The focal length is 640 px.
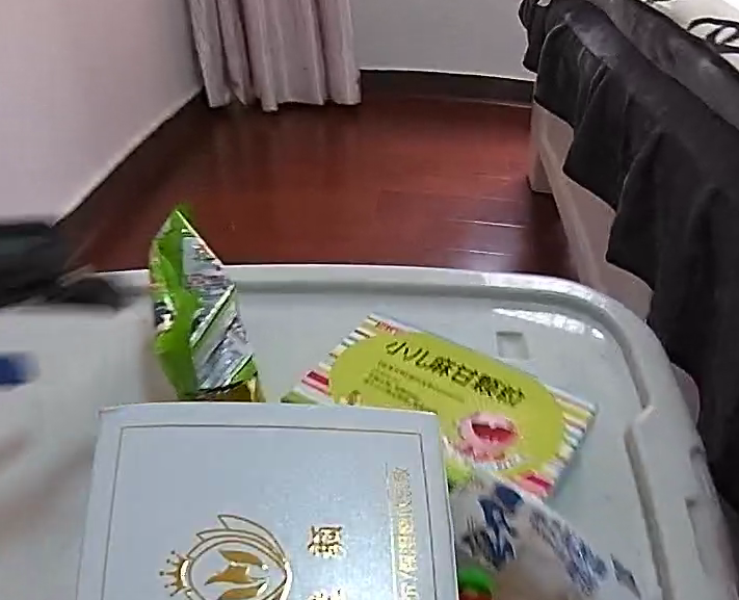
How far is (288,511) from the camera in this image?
9.1 cm

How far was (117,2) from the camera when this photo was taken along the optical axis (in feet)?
4.218

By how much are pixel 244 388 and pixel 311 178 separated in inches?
45.87

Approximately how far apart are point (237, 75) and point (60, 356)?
1.586m

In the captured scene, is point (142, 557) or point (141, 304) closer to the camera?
point (142, 557)

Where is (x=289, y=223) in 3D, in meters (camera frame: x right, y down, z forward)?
(-0.154, -0.156, 1.270)

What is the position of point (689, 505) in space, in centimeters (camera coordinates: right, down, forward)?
(15.7, 8.6, 27.0)

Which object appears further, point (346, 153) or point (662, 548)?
point (346, 153)

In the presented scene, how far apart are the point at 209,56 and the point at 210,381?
65.33 inches

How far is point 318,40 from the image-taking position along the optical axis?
1713mm

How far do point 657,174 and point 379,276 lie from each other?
24.4 cm

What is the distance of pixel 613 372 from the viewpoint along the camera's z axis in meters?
0.355

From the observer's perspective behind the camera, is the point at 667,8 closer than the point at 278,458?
No

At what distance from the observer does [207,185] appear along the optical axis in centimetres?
143.9

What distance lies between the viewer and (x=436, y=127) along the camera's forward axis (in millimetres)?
1711

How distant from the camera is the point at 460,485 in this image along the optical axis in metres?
0.236

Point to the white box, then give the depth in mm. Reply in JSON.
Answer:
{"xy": [268, 593], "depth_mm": 81}

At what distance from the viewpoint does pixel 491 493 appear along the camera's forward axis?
0.229 m
